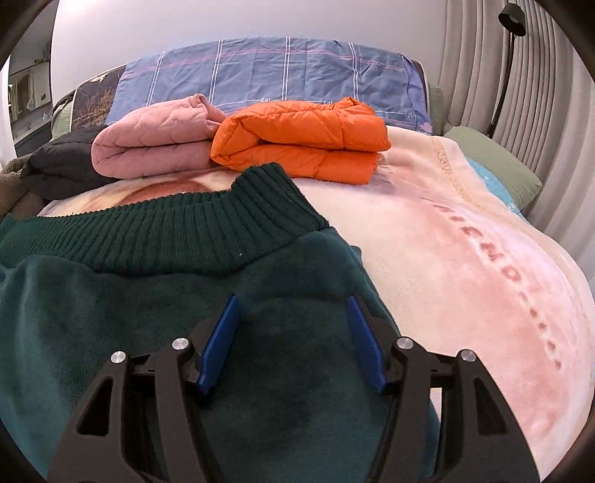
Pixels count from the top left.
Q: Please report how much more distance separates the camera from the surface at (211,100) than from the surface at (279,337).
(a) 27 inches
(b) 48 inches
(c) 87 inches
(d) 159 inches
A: a
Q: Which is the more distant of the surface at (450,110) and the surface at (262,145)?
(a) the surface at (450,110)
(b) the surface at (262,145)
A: a
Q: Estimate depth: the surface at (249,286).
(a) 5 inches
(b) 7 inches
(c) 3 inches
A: a
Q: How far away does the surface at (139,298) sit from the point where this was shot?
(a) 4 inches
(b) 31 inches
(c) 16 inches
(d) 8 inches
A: a
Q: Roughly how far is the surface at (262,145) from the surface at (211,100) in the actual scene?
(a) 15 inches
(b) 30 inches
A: b
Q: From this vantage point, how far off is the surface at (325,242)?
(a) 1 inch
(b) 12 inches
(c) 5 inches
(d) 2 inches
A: c
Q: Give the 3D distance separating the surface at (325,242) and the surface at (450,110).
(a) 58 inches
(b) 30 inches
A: a
